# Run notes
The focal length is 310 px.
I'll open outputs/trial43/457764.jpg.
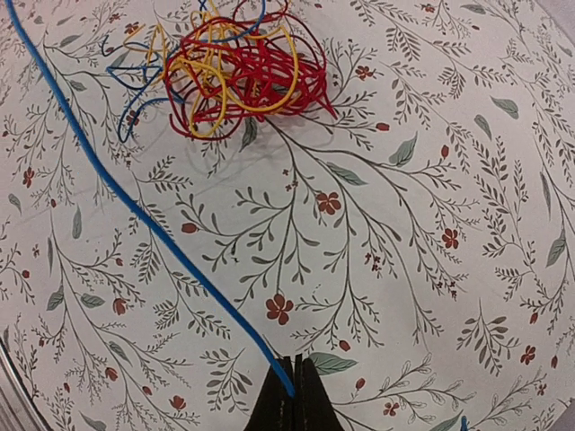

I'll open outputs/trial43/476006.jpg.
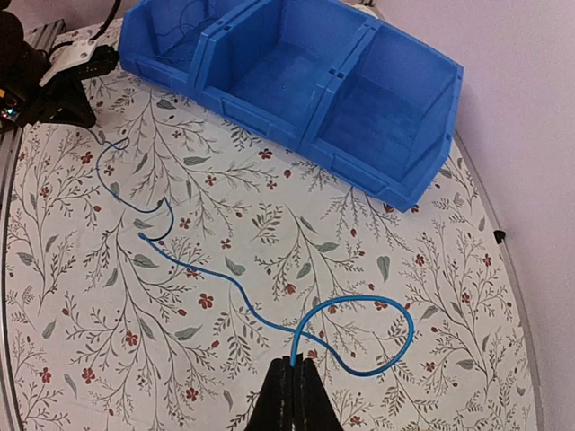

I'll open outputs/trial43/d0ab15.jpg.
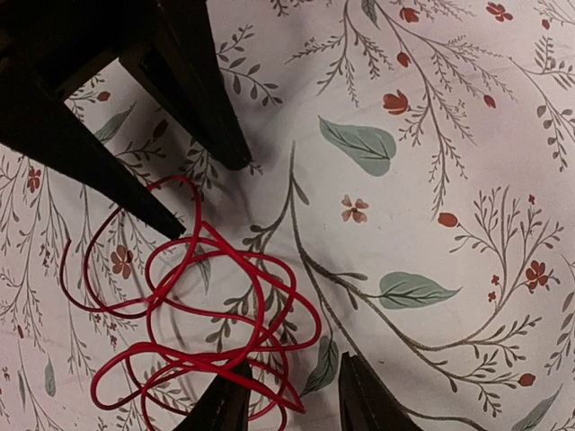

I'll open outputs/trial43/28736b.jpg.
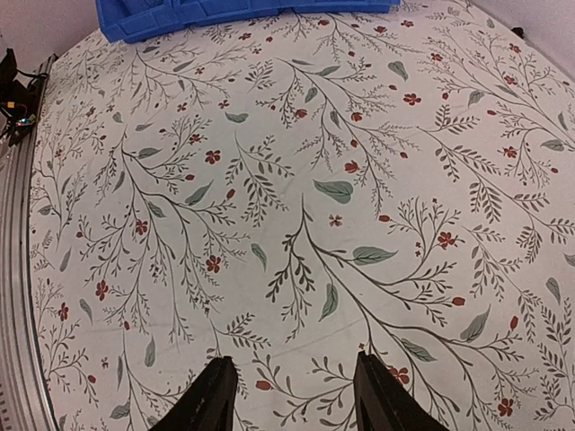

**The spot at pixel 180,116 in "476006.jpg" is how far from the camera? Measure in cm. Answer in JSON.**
{"result_cm": 39.6}

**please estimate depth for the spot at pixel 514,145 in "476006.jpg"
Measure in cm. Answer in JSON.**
{"result_cm": 37.2}

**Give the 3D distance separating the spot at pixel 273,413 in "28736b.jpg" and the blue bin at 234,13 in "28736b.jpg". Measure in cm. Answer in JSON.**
{"result_cm": 44.9}

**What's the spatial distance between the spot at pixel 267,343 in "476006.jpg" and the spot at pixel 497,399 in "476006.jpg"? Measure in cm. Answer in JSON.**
{"result_cm": 34.1}

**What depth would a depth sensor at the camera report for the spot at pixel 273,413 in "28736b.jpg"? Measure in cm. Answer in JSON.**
{"result_cm": 18.4}

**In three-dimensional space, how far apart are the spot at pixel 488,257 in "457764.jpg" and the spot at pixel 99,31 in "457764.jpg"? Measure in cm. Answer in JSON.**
{"result_cm": 40.0}

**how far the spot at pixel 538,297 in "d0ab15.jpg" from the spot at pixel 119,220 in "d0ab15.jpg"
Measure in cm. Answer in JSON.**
{"result_cm": 18.9}

